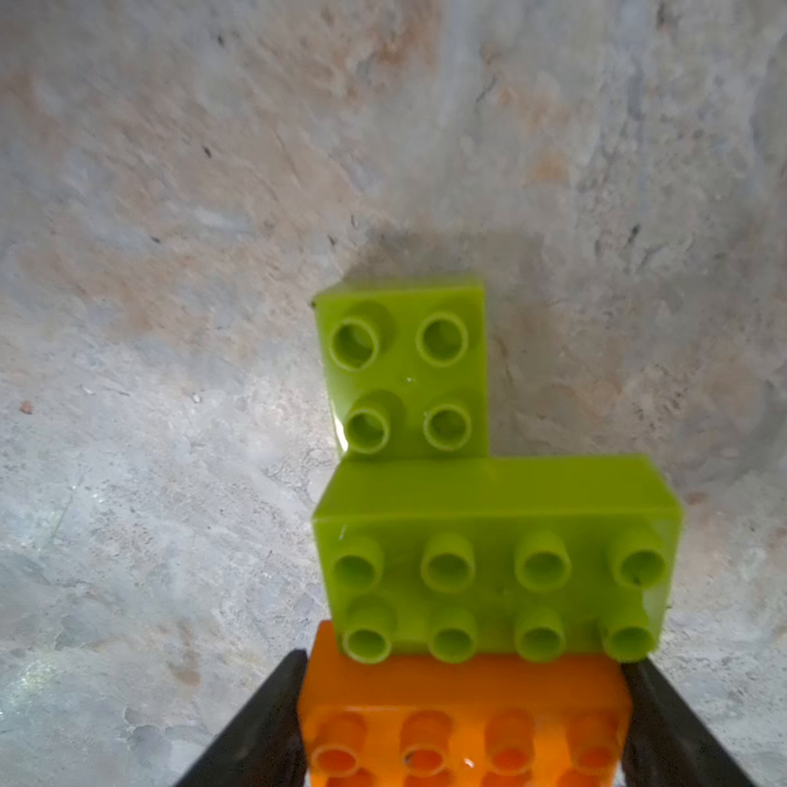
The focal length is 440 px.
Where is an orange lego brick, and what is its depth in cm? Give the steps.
Position in the image: (462, 722)
Endpoints: (299, 703), (626, 740)
Span in the image = √((626 − 299)² + (740 − 703)²) = 329 px
Actual span ≈ 5.9 cm
Depth = focal length × actual span / span in the image = 440 × 5.9 / 329 = 7.9 cm
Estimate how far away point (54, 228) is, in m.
0.10
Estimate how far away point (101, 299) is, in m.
0.11
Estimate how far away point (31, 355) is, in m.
0.11
